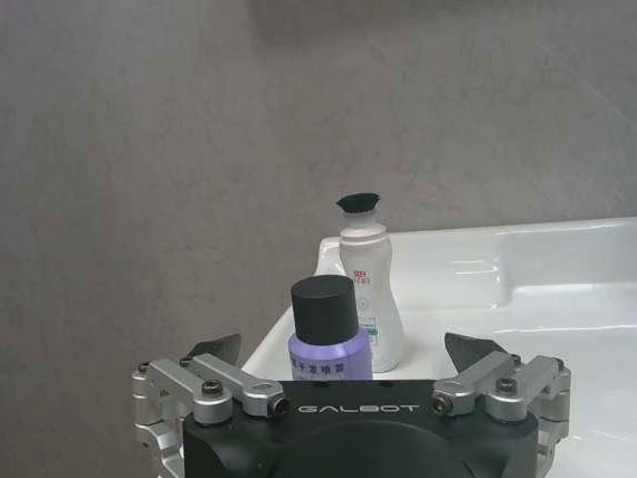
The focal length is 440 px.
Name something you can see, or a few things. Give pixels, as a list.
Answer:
- black cap (325, 311)

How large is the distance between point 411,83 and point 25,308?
686 millimetres

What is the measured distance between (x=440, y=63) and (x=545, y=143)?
146 millimetres

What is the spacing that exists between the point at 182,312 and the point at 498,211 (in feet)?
1.500

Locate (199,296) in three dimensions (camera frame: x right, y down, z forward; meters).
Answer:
(-0.172, 0.084, 0.640)

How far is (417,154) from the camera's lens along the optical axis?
0.515m

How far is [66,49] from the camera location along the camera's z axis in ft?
1.891

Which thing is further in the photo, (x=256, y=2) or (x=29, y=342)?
(x=29, y=342)

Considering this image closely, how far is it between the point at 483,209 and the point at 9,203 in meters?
0.677

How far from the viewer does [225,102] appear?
0.550 meters

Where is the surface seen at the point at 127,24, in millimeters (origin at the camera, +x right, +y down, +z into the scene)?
(-239, -270, 550)

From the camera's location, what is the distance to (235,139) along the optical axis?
56.0 cm

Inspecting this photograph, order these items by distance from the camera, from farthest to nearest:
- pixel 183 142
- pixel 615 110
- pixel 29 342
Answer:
pixel 29 342 → pixel 183 142 → pixel 615 110

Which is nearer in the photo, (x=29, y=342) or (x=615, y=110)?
(x=615, y=110)

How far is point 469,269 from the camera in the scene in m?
0.493

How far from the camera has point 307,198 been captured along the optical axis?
0.561 metres

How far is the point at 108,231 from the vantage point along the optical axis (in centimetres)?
63.8

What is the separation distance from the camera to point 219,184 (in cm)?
58.3
